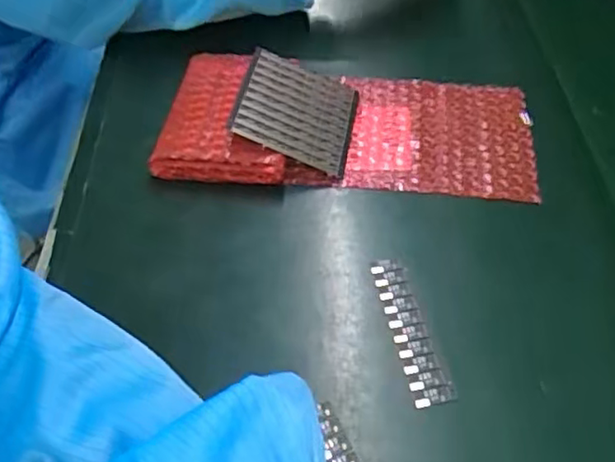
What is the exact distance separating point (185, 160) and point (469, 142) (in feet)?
0.676

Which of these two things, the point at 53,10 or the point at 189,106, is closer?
the point at 189,106

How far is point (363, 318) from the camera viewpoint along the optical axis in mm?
370

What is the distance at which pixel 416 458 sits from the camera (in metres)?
0.319

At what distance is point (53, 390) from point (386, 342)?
0.587 ft

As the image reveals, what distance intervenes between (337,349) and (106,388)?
0.443 ft

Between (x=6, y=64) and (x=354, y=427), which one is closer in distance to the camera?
(x=354, y=427)

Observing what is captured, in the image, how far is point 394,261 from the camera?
392mm

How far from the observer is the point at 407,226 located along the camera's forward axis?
41.4 centimetres

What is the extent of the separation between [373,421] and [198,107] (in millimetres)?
263

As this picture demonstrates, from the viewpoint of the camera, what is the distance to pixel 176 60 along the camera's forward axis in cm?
51.7

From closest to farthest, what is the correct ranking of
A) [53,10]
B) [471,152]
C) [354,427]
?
[354,427]
[471,152]
[53,10]

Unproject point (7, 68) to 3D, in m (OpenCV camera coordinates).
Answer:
(-0.324, -0.176, 0.673)

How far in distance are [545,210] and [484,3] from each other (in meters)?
0.225

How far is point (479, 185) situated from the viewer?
0.434 meters

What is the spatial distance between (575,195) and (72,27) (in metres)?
0.437

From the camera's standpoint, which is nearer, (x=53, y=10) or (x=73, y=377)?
(x=73, y=377)

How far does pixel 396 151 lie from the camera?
0.452m

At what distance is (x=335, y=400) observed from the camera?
338 mm

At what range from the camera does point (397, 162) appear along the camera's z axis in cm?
44.4

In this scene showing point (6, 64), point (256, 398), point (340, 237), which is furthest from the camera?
point (6, 64)

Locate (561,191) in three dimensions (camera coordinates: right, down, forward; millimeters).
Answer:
(177, -27, 434)

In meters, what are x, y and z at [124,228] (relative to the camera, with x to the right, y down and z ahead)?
(-0.127, -0.001, 0.432)
